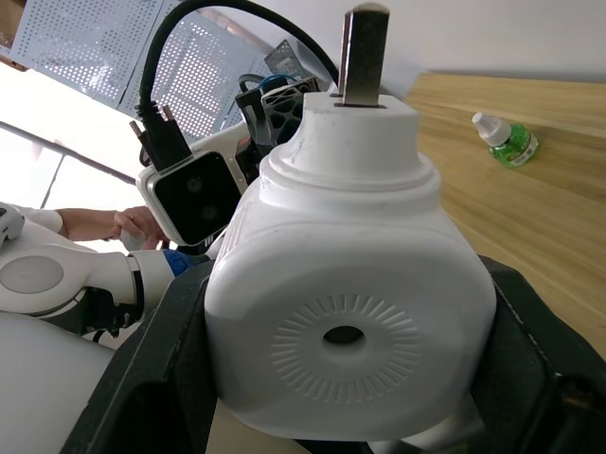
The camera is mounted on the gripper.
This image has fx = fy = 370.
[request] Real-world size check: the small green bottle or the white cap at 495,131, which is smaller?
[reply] white cap
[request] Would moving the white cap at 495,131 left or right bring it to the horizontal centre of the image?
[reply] left
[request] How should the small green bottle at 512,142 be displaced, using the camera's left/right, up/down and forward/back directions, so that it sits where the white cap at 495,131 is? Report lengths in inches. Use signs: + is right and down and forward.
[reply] [-1.0, -0.4, -0.3]
